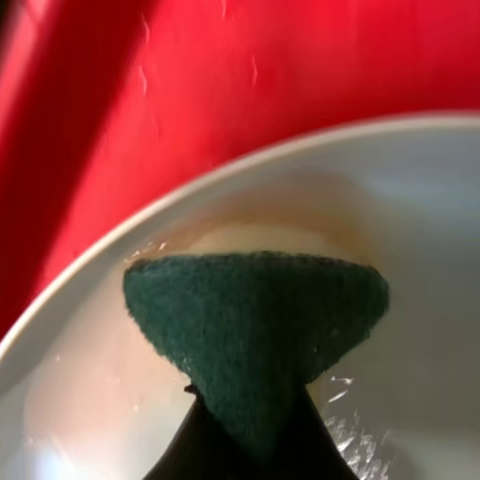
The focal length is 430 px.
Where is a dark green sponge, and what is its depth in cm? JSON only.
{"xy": [252, 318], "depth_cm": 6.9}
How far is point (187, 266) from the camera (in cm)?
6.9
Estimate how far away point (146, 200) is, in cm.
8.5
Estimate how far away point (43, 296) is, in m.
0.088
